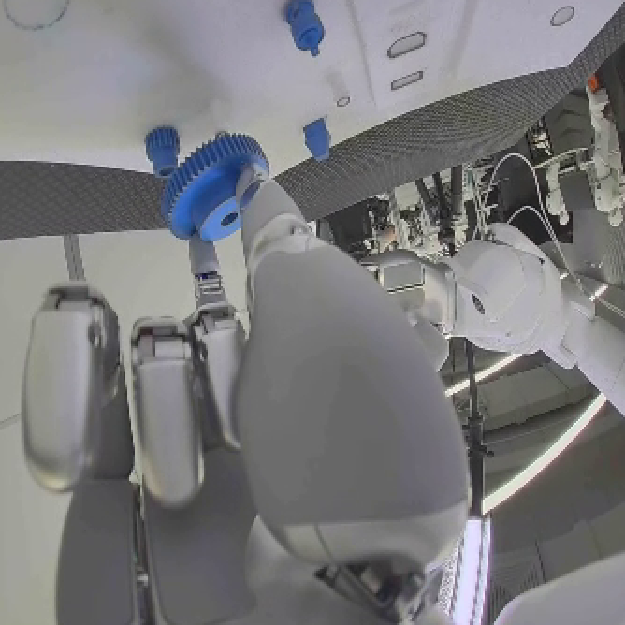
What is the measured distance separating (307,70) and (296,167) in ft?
0.52

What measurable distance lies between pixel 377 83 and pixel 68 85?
18.4cm

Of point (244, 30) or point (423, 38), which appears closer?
point (244, 30)

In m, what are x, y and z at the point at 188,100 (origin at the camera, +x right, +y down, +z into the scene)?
(-0.068, -0.097, 0.111)

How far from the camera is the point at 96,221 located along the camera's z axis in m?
0.20

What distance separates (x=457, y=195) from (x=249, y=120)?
678 mm

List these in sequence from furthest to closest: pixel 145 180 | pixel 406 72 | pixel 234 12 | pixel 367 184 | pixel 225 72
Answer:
1. pixel 367 184
2. pixel 145 180
3. pixel 406 72
4. pixel 225 72
5. pixel 234 12

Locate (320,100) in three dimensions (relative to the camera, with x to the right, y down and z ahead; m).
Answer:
(0.010, -0.125, 0.161)

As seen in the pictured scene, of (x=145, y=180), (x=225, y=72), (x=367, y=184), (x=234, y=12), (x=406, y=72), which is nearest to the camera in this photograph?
(x=234, y=12)

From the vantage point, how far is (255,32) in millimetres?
87

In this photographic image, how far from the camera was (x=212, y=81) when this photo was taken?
0.11 meters

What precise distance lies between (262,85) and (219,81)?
0.03 meters

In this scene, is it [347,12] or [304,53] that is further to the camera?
[304,53]

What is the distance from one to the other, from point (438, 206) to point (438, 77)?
605 millimetres

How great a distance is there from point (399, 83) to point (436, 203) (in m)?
0.62

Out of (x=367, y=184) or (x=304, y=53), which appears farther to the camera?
(x=367, y=184)

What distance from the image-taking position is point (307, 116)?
0.587 feet

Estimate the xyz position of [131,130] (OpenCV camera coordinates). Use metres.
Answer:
(-0.106, -0.088, 0.109)

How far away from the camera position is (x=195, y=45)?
8.0 cm

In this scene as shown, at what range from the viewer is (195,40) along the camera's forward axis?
0.08 m

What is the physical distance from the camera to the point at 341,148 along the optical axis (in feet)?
0.89

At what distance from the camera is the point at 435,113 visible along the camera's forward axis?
0.768 ft

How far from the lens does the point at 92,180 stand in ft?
0.44
